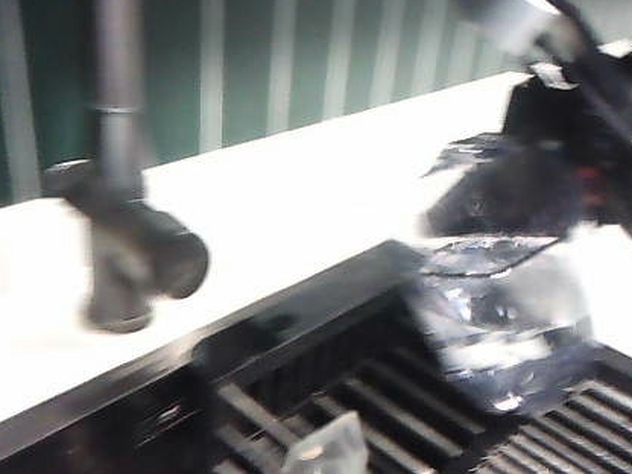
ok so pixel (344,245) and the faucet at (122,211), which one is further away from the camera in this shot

pixel (344,245)

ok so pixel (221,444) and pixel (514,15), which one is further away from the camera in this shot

pixel (221,444)

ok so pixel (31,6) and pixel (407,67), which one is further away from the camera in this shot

pixel (407,67)

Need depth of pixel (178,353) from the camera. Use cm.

42.1 cm

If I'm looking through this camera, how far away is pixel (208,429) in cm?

42.0 cm

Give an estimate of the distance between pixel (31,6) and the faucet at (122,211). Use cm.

16.0 cm

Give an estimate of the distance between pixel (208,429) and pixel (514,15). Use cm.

28.9 cm

